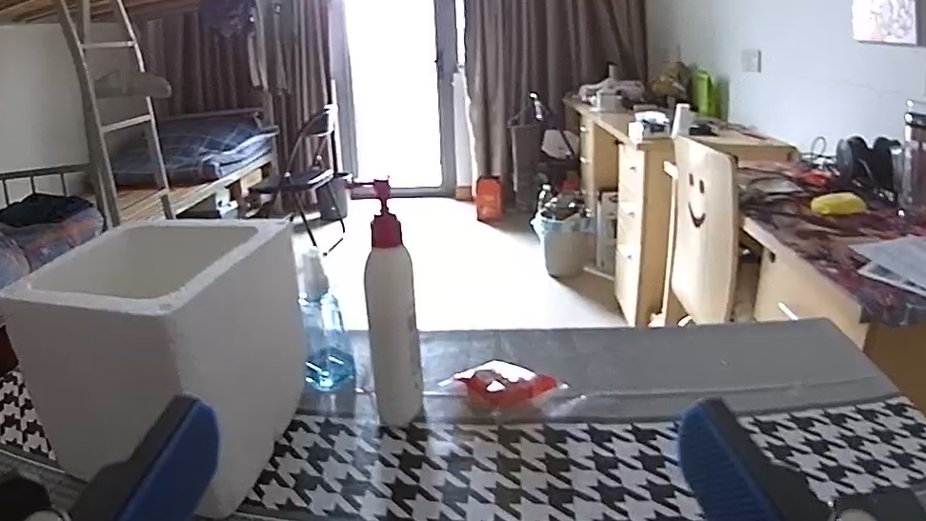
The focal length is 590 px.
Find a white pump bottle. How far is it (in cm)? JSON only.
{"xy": [395, 314], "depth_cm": 43.2}
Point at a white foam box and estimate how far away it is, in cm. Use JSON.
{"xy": [160, 314], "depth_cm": 29.5}
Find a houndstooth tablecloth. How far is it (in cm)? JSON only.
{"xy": [541, 473], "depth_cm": 39.4}
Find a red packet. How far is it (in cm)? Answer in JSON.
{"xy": [502, 386], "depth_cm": 46.9}
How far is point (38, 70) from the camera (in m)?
2.58
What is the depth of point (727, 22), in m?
2.22
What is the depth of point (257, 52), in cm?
340.5
